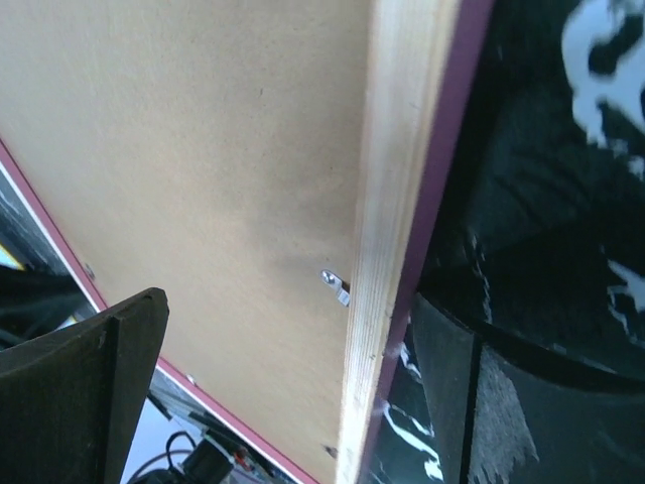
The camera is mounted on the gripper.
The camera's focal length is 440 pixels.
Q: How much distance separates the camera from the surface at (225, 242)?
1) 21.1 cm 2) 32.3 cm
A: 1
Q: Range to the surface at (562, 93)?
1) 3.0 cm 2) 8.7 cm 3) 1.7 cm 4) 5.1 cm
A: 2
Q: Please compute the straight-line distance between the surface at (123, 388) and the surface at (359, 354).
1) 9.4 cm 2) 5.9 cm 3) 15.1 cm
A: 1
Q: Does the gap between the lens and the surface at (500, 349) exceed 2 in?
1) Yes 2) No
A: 1
